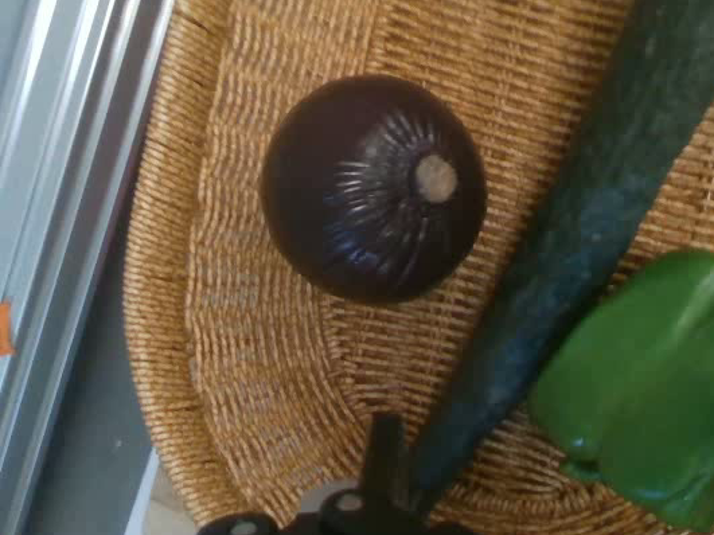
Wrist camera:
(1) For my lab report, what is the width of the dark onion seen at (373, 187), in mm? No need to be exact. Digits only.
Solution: 80
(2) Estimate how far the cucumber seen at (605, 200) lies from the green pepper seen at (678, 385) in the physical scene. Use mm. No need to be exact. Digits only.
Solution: 65
